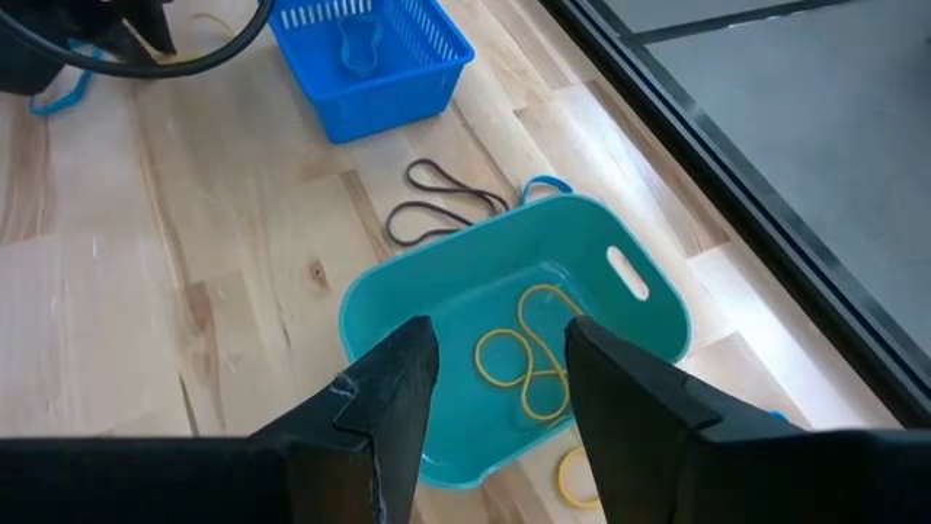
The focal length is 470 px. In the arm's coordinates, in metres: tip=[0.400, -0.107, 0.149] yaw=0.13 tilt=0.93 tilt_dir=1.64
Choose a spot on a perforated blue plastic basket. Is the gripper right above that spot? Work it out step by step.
Perforated blue plastic basket: pixel (370, 101)
Where the gripper would land: (458, 457)
Offset right in the picture ≈ -0.062 m
Offset up in the picture ≈ 0.201 m
Picture right, in the arm's axes = (cos(yaw), sin(yaw)) = (cos(0.13), sin(0.13)) = (0.992, 0.130)
Picture up, in the arm's axes = (-sin(yaw), cos(yaw)) = (-0.130, 0.992)
Move = offset right × picture right + offset up × picture up = -0.062 × (0.992, 0.130) + 0.201 × (-0.130, 0.992) = (-0.088, 0.191) m
Target = tip + move = (0.400, -0.107) + (-0.088, 0.191) = (0.312, 0.084) m
Length of the move = √((-0.088)² + 0.191²) = 0.210 m
Lined up (within 0.02 m)? 0.210 ≥ 0.02, so no
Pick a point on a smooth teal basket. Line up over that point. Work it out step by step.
Smooth teal basket: pixel (457, 281)
Where the gripper would land: (458, 457)
Offset right in the picture ≈ -0.004 m
Offset up in the picture ≈ 0.088 m
Picture right, in the arm's axes = (cos(yaw), sin(yaw)) = (cos(0.13), sin(0.13)) = (0.992, 0.130)
Picture up, in the arm's axes = (-sin(yaw), cos(yaw)) = (-0.130, 0.992)
Move = offset right × picture right + offset up × picture up = -0.004 × (0.992, 0.130) + 0.088 × (-0.130, 0.992) = (-0.015, 0.087) m
Target = tip + move = (0.400, -0.107) + (-0.015, 0.087) = (0.385, -0.020) m
Length of the move = √((-0.015)² + 0.087²) = 0.088 m
Lined up before the move (within 0.02 m)? 0.088 ≥ 0.02, so no
